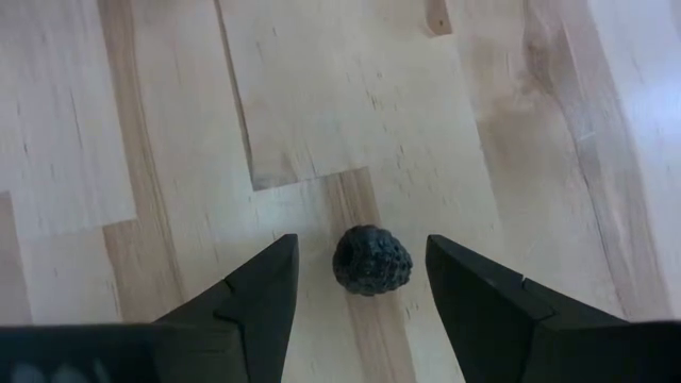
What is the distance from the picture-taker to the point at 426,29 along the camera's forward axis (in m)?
0.134

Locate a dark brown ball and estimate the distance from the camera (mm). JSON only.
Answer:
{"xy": [372, 261], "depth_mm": 111}

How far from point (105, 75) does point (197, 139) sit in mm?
43

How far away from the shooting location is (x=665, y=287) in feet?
0.426

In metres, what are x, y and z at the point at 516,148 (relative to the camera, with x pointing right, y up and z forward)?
(0.068, 0.016, 0.132)

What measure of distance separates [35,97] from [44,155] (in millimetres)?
22

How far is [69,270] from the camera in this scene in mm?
124

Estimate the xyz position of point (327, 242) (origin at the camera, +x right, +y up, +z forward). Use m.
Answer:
(-0.005, -0.019, 0.128)

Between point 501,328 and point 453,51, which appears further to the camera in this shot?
point 453,51

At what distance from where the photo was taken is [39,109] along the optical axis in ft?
0.419

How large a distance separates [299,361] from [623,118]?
15.5 cm

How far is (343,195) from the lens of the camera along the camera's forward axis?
0.423ft

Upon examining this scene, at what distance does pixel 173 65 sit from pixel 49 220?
0.073 meters

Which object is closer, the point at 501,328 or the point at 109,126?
the point at 501,328

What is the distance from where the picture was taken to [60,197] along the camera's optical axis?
126 millimetres

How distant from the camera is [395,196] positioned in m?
0.129

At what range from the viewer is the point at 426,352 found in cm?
12.6

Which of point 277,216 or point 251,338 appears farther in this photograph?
point 277,216
